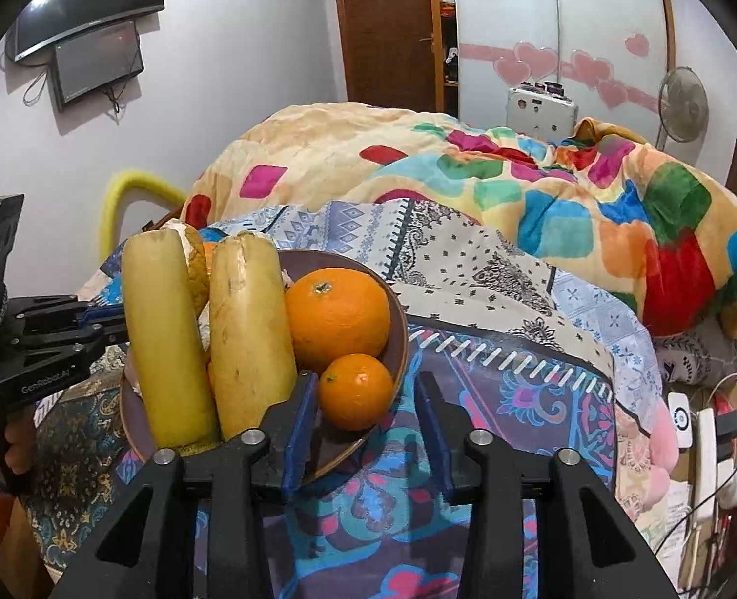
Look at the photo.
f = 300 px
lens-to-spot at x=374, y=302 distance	15.1 centimetres
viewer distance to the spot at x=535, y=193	38.4 centimetres
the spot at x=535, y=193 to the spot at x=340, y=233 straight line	29.6 centimetres
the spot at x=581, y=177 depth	58.6 centimetres
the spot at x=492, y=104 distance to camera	143.8 centimetres
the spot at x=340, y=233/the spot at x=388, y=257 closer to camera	the spot at x=388, y=257
